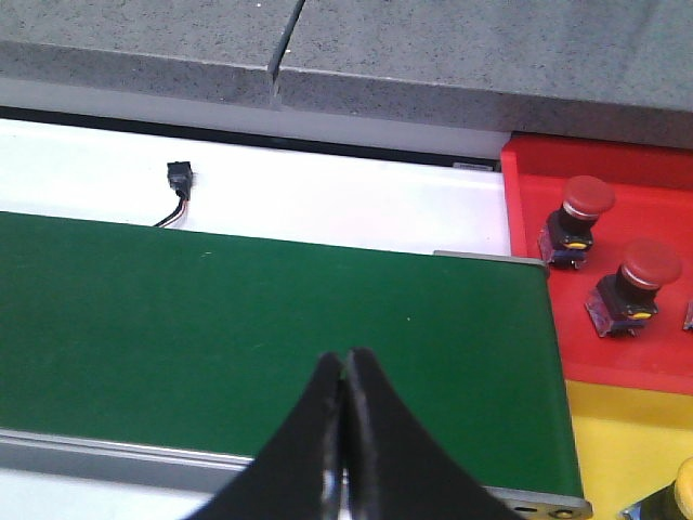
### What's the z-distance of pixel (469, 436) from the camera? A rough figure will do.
Pixel (469, 436) sits about 29 centimetres away.

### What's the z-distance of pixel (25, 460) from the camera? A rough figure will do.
Pixel (25, 460) sits about 32 centimetres away.

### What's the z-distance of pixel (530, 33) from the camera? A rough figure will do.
Pixel (530, 33) sits about 51 centimetres away.

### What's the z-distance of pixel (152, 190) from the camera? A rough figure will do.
Pixel (152, 190) sits about 50 centimetres away.

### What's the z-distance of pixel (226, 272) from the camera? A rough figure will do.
Pixel (226, 272) sits about 35 centimetres away.

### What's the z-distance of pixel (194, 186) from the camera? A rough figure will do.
Pixel (194, 186) sits about 50 centimetres away.

